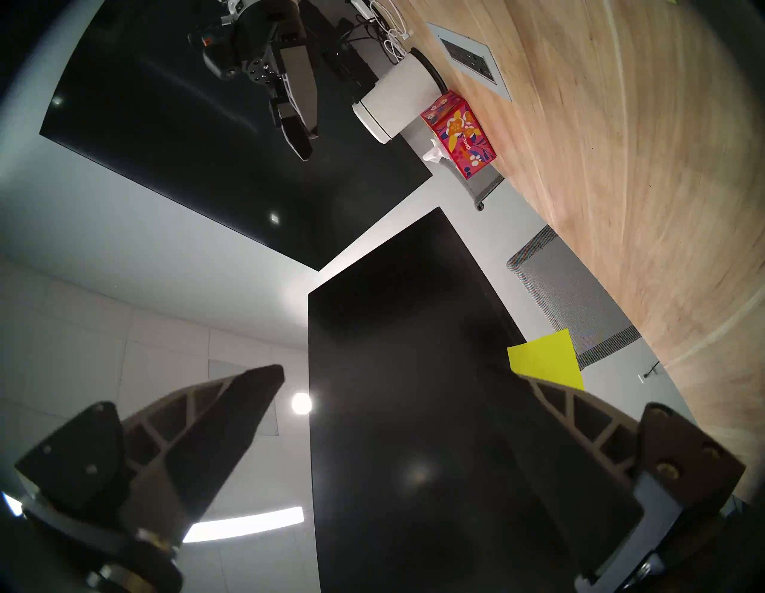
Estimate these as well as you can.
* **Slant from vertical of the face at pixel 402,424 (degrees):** 6°
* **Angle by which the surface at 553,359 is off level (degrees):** 81°
